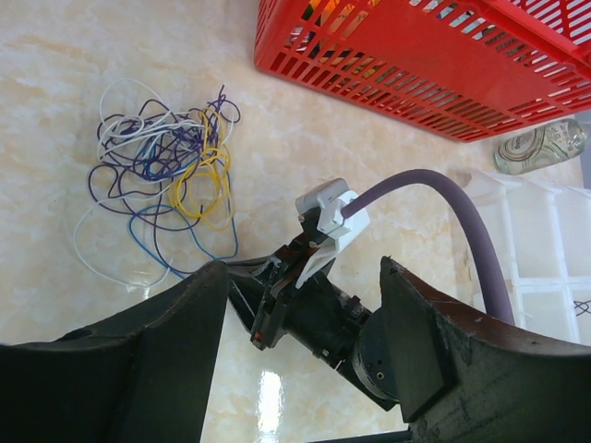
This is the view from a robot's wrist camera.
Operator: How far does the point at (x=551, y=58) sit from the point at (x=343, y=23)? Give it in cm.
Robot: 20.9
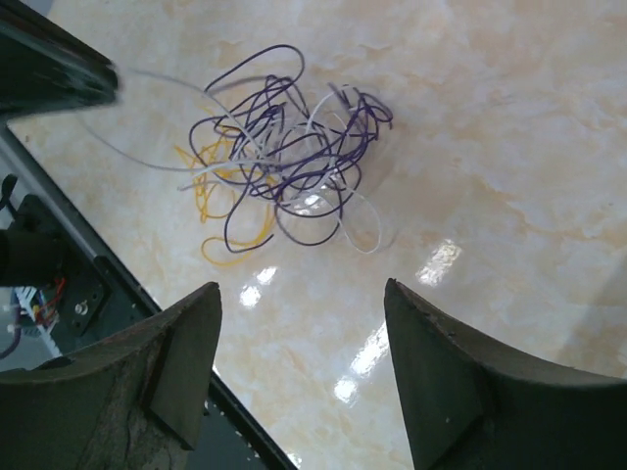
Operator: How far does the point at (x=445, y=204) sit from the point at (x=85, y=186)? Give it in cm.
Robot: 40.4
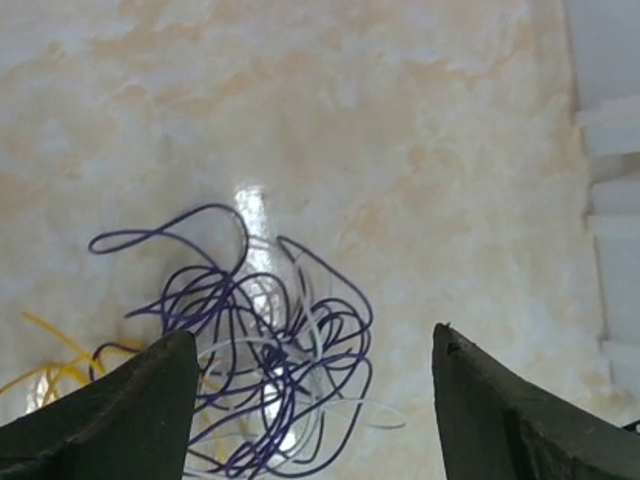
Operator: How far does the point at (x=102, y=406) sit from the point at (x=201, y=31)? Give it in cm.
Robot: 23.1
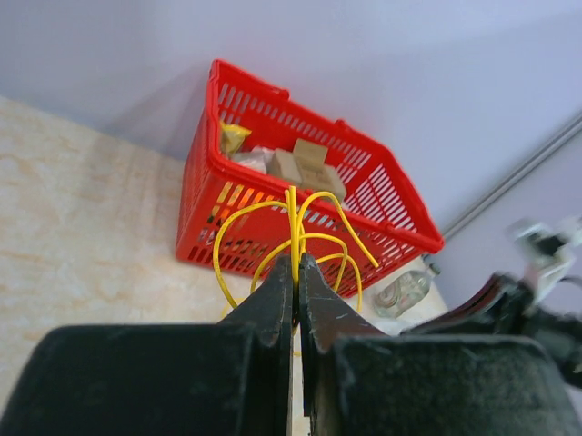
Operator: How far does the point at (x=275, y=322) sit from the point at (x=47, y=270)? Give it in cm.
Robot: 51.2
